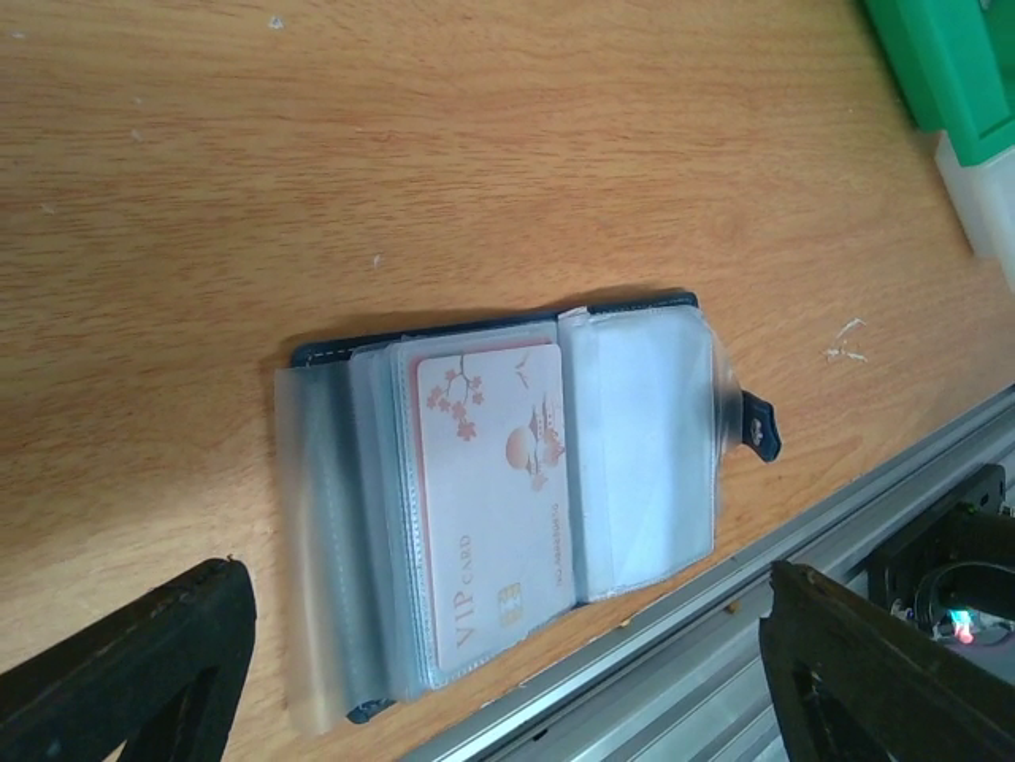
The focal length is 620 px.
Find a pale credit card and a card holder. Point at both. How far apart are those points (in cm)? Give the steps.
Pale credit card: pixel (492, 472), depth ≈ 17.6 cm
Card holder: pixel (438, 548), depth ≈ 16.5 cm
Difference in the image plane ≈ 2.3 cm
Depth difference = 17.6 − 16.5 = 1.1 cm
Total distance = √(difference in the image plane² + depth difference²) = √(2.3² + 1.1²) = 2.5 cm
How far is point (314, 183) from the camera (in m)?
0.156
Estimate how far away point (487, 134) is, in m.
0.185
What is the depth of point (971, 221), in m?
0.393
